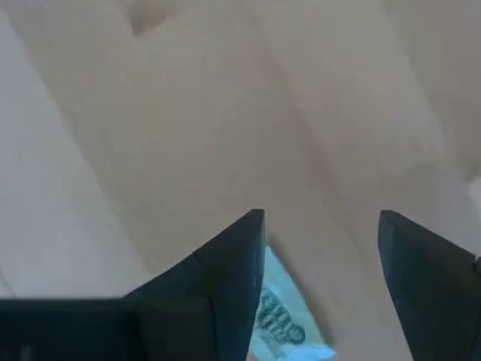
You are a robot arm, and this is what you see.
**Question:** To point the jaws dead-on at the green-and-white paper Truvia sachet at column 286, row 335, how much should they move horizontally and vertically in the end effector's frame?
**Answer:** Left by 1.1cm, then down by 7.2cm

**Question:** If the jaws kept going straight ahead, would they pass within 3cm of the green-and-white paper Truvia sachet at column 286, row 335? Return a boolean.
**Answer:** False

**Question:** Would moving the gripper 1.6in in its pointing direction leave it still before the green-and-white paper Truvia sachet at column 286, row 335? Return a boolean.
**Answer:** False

